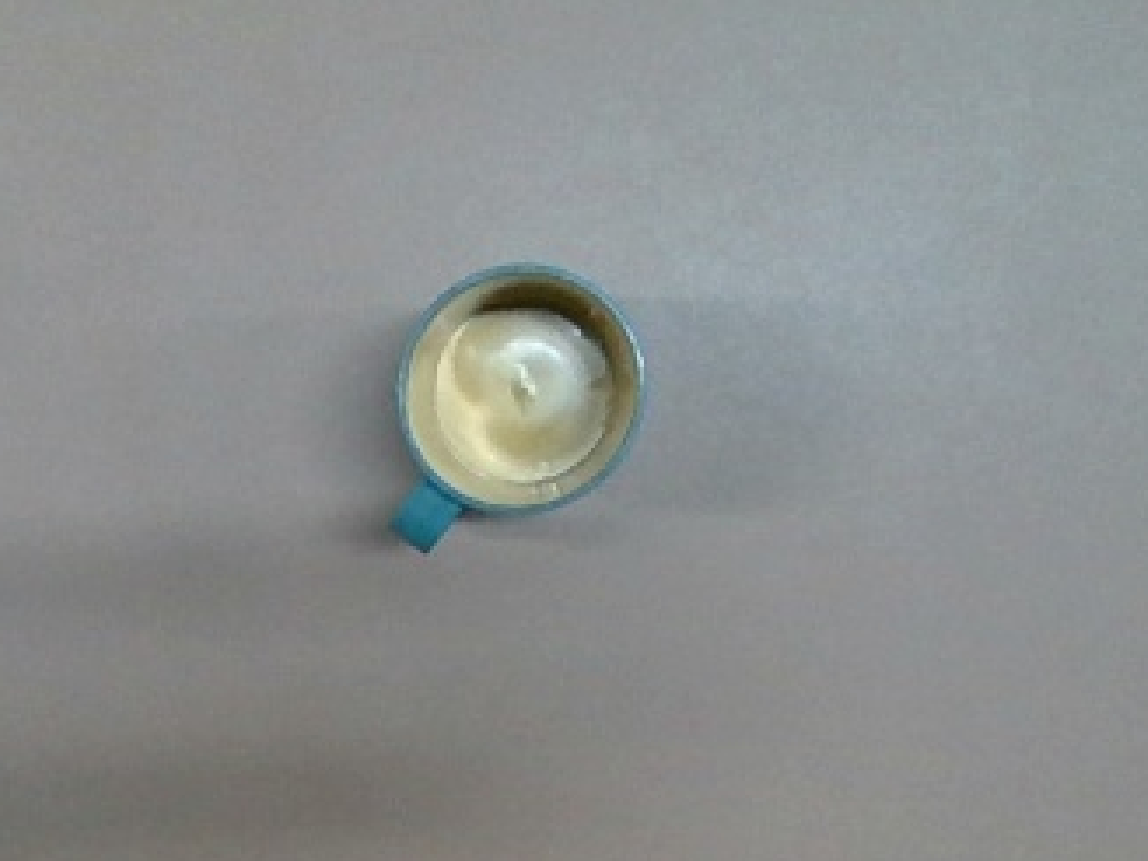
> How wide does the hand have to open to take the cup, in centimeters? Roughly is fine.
It's about 9 cm across.
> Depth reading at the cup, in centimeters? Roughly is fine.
The cup sits about 54 cm away.
